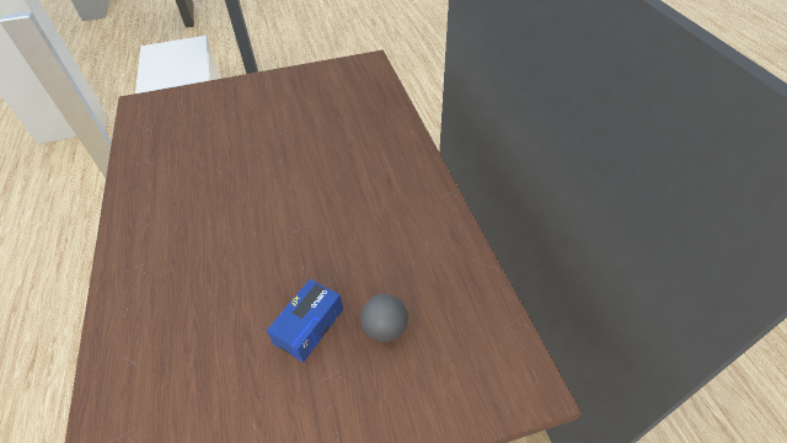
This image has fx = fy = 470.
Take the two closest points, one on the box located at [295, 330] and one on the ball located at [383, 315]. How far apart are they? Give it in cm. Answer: 4.0 centimeters
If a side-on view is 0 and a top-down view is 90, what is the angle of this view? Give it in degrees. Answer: 49°
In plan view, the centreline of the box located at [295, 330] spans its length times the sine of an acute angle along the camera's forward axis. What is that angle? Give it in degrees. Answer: 59°
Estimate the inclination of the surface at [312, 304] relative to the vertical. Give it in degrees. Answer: 90°
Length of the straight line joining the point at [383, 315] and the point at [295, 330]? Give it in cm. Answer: 12.7 centimeters
